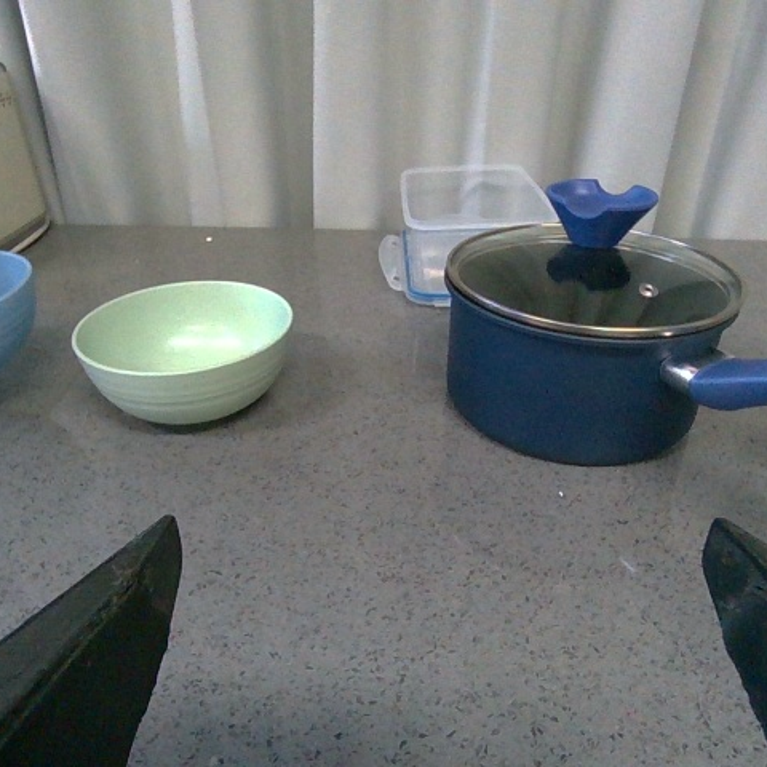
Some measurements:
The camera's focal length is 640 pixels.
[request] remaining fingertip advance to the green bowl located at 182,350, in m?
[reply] 0.330 metres
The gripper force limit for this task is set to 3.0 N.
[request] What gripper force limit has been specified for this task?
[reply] 3.0 N
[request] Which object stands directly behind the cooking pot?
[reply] A clear plastic container stands behind the pot.
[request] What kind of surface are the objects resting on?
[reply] They are resting on a grey, speckled, stone-like surface.
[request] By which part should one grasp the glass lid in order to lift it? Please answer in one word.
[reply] Knob
